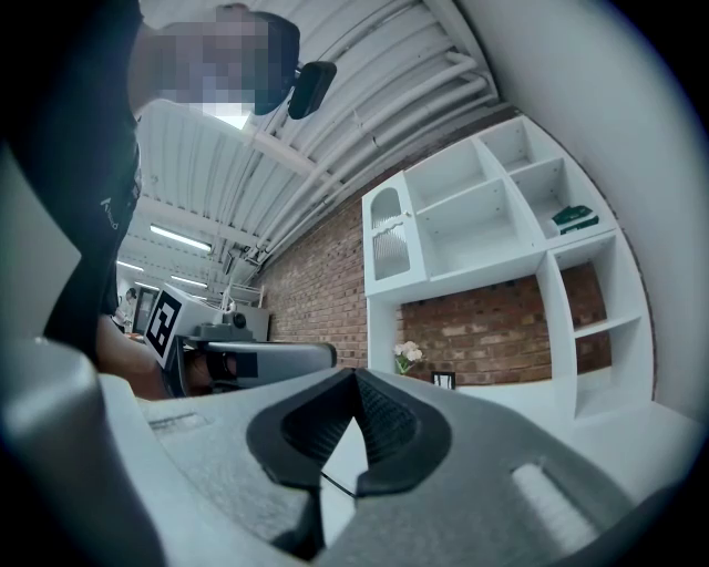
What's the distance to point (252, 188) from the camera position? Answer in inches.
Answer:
It's roughly 88.4 inches from the lens.
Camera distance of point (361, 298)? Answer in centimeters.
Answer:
Somewhere near 139.7 centimeters.
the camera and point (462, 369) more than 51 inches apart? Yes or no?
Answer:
No.
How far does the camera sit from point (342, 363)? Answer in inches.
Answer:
I'd estimate 52.7 inches.
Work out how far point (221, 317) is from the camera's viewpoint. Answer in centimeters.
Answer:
15.9 centimeters or so.
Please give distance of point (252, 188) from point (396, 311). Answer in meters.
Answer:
They're about 2.796 meters apart.
